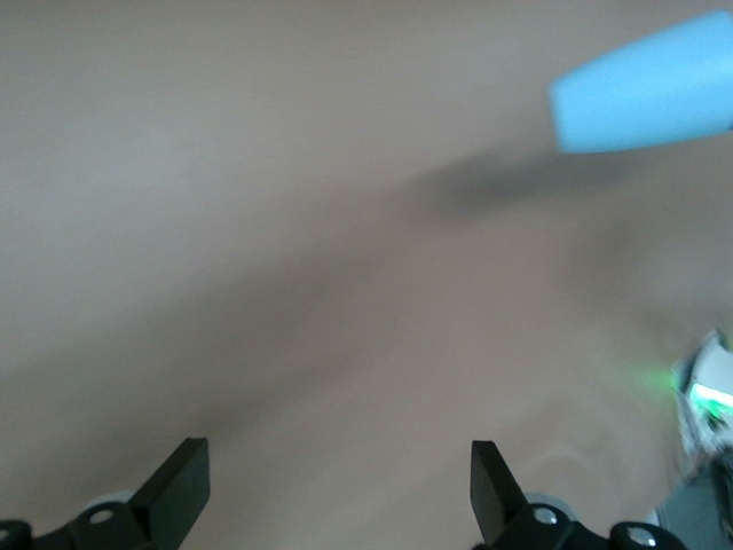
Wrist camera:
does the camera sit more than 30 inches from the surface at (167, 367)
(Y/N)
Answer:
N
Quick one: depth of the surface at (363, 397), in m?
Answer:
0.575 meters
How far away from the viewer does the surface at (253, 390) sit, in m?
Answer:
0.509 meters
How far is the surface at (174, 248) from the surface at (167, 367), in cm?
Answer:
12.6 centimeters
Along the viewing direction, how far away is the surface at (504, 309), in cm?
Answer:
67.3 centimeters
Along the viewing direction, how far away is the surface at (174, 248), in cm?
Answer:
46.0 centimeters
